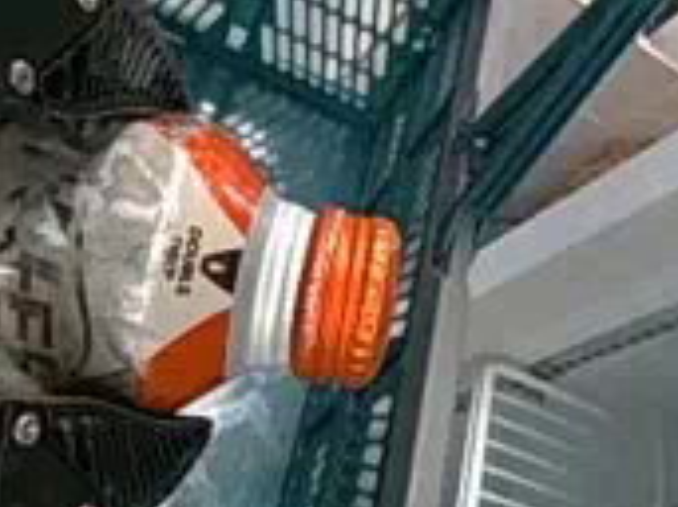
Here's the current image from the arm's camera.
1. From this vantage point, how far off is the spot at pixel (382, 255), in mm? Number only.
198
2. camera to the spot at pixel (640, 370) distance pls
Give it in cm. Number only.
54.4
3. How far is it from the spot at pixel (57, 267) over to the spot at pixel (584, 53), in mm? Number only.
155
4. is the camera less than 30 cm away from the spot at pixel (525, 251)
No.
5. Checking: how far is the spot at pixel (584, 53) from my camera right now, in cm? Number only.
24.4
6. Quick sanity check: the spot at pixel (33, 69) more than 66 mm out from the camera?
Yes.
